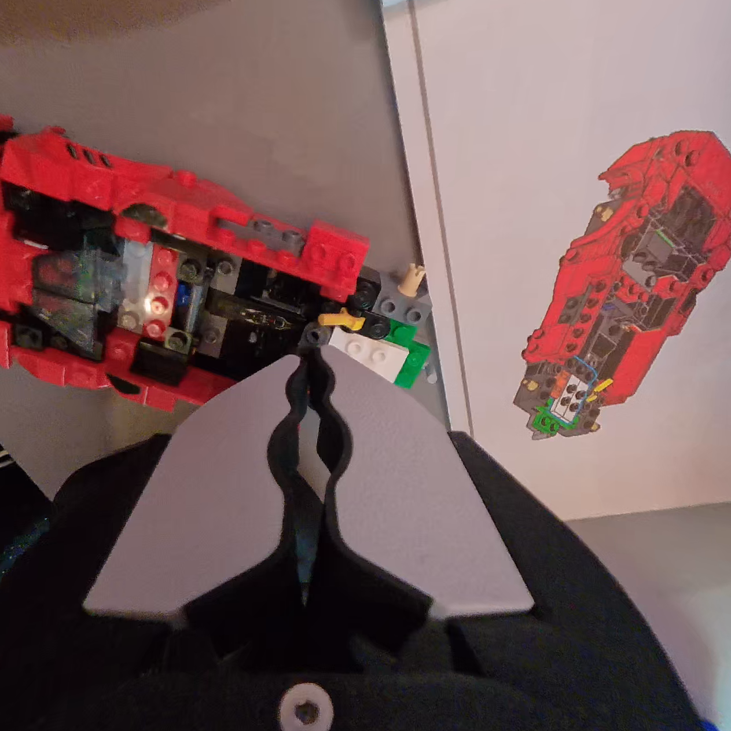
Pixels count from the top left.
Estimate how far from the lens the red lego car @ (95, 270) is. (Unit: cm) approx. 11.9 centimetres
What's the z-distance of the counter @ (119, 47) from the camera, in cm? approx. 11.6 centimetres
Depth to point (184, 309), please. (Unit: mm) approx. 138 millimetres
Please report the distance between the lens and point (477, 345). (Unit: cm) approx. 16.0 centimetres
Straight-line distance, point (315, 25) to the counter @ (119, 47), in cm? approx. 5.0 centimetres
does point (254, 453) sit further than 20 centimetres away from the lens no
